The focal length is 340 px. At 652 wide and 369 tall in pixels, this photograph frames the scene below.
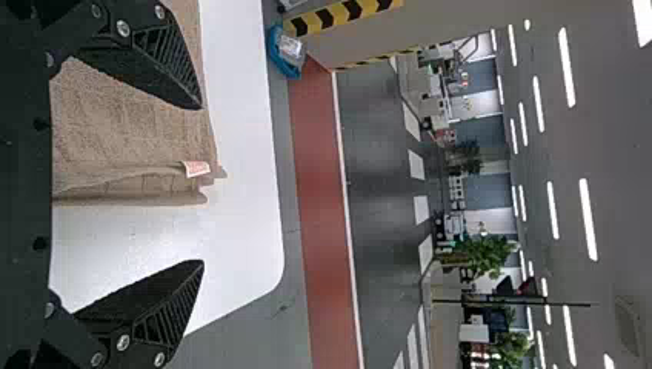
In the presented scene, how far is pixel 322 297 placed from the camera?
242.6cm

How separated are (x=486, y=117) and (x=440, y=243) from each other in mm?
7055

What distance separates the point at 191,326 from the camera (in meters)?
0.31

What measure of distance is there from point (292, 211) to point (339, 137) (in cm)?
118.3

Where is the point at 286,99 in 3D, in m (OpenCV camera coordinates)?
(-0.302, -0.574, 2.282)

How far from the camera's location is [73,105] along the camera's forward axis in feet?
0.73

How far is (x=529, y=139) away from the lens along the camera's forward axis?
8.90m

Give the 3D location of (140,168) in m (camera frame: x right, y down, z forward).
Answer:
(-0.137, -0.011, 0.239)

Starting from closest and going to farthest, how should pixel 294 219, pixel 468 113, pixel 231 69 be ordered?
1. pixel 231 69
2. pixel 294 219
3. pixel 468 113

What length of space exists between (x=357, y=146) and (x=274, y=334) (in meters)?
2.27

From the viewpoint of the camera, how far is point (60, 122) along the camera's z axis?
0.21 meters

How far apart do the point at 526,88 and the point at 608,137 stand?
15.951 feet

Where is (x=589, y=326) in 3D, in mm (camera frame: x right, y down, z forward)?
(4441, 2466, 5681)

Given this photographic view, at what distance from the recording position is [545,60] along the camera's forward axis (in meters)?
6.58

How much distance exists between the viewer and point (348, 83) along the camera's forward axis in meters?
3.57

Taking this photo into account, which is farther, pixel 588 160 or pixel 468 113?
pixel 468 113

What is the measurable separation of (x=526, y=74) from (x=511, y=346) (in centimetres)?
838.3

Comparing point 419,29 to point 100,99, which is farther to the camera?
point 419,29

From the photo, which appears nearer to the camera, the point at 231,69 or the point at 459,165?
the point at 231,69

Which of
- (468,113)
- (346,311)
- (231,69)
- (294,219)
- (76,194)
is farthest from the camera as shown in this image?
(468,113)

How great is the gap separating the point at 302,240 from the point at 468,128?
13.20 metres

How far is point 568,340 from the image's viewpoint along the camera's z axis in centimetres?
706.2

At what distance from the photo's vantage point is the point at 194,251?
32.2 centimetres
